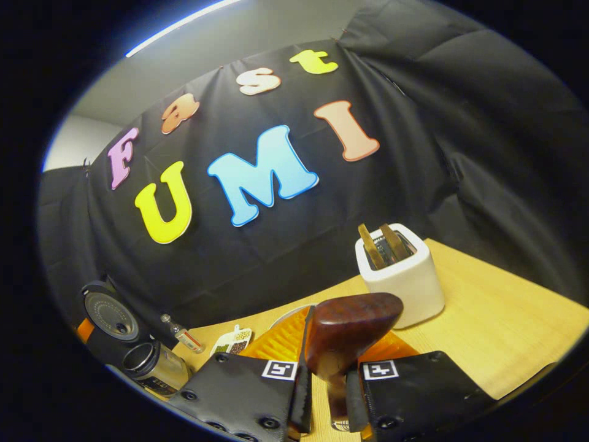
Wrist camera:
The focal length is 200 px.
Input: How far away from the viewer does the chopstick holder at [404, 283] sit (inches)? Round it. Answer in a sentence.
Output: The distance from the camera to the chopstick holder at [404, 283] is 10 in.
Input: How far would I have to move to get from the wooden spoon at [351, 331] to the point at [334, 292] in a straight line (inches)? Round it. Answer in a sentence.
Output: The real-world distance between the wooden spoon at [351, 331] and the point at [334, 292] is approximately 23 in.
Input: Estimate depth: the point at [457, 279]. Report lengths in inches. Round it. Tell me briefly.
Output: The depth of the point at [457, 279] is 12 in.
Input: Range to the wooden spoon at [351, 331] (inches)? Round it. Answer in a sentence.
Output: From the lens, the wooden spoon at [351, 331] is about 2 in away.
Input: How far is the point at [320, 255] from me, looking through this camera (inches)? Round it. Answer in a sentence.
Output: From the look of it, the point at [320, 255] is 27 in from the camera.
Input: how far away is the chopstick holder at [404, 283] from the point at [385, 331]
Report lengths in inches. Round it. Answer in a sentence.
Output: distance from the point at [385, 331] to the chopstick holder at [404, 283] is roughly 10 in
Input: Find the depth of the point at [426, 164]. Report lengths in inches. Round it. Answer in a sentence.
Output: Seen from the camera, the point at [426, 164] lies at a depth of 24 in.
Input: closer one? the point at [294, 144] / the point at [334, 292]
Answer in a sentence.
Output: Of the point at [294, 144] and the point at [334, 292], the one in front from the camera's view is the point at [334, 292].
